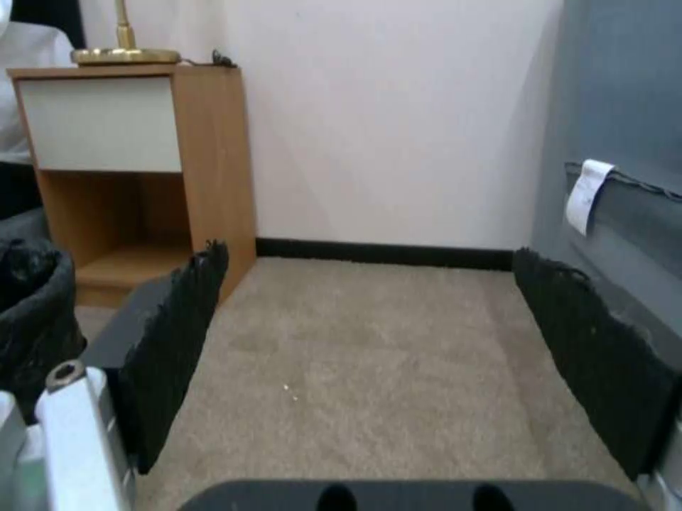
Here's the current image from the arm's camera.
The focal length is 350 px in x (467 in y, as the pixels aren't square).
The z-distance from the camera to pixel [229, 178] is 92 cm.
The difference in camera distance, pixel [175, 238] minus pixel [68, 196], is 20 cm.
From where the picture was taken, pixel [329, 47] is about 93 cm away.
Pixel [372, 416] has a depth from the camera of 59 cm.
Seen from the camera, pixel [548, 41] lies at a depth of 84 cm.
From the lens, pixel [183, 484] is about 50 cm away.
